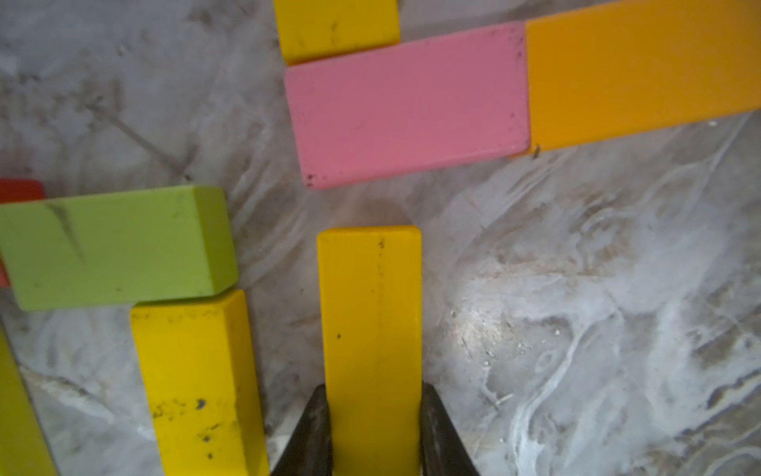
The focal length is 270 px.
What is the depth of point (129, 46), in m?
0.080
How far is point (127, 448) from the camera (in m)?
0.105
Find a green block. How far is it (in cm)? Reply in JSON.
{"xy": [115, 247], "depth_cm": 7.6}
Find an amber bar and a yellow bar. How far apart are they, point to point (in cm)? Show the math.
Amber bar: at (638, 74), depth ≈ 6.7 cm
Yellow bar: at (370, 313), depth ≈ 7.6 cm
Gap across the image ≈ 8.9 cm
Depth gap = 7.6 - 6.7 = 0.9 cm
Straight-line distance = √(gap across the image² + depth gap²) = √(8.9² + 0.9²) = 8.9 cm
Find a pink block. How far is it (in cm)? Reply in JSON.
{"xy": [407, 107], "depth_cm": 6.8}
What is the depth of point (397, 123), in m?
0.069
